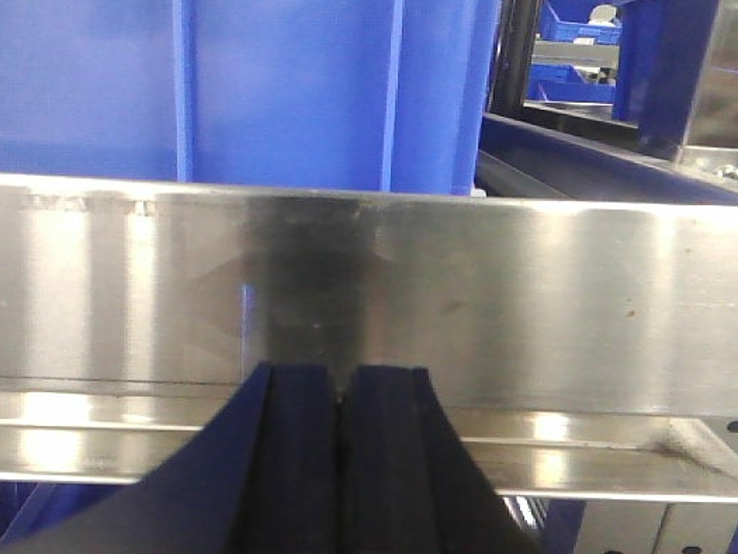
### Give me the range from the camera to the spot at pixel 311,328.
about 21.0 centimetres

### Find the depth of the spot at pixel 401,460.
about 8.7 centimetres

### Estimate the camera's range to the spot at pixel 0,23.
about 20.6 centimetres

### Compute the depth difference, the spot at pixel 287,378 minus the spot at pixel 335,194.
about -9.1 centimetres

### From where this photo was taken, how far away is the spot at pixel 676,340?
about 21.9 centimetres

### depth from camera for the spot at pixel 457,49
about 21.2 centimetres

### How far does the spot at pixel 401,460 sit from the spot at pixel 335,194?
about 12.4 centimetres

